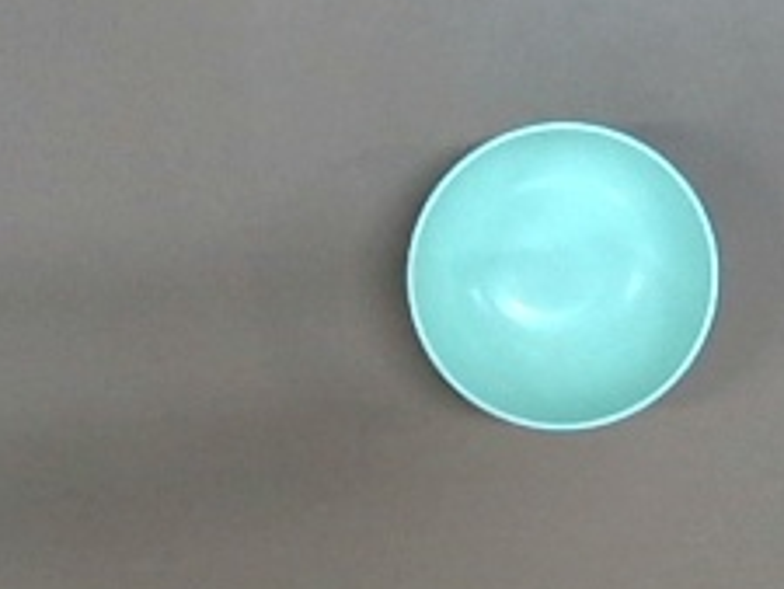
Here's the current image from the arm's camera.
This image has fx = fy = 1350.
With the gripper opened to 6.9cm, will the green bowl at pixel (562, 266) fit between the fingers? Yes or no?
No.
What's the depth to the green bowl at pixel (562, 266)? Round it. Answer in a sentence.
The green bowl at pixel (562, 266) lies at roughly 63cm from the camera.
